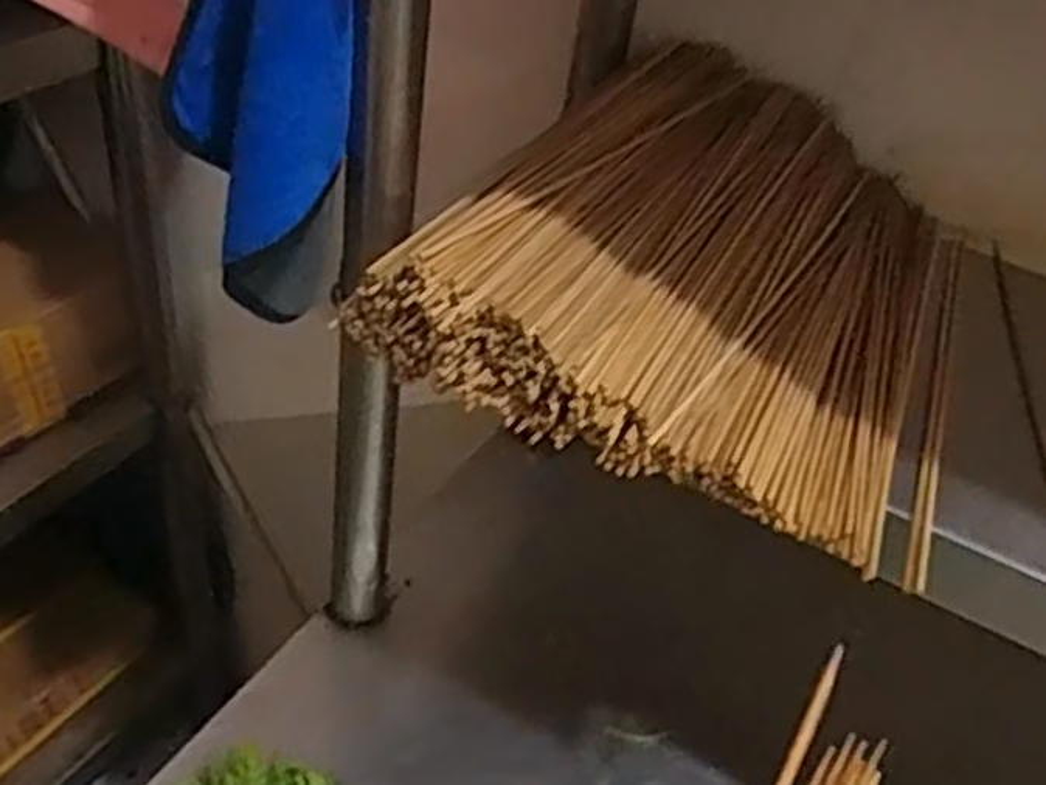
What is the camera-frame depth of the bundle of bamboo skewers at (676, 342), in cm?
56.3
